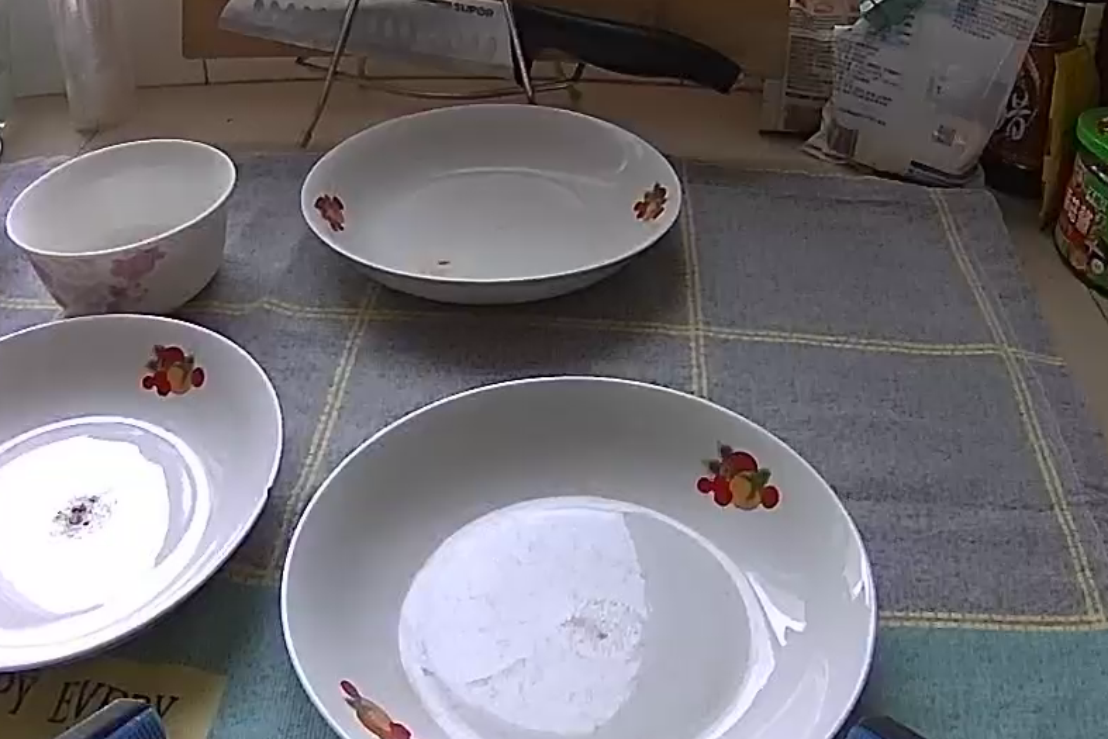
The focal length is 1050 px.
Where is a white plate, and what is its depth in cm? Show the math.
Pixel: (562, 618)
Endpoints: (288, 565), (872, 648)
Size in the image = √((872 - 288)² + (648 - 565)²) = 590 px
Real size ≈ 17.9 cm
Distance from the camera = focal length · real size / size in the image = 1050 · 17.9 / 590 = 31.9 cm
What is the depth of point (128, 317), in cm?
41.3
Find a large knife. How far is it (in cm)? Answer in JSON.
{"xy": [289, 2], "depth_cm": 55.0}
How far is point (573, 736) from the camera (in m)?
0.303
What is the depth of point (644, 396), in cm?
37.5
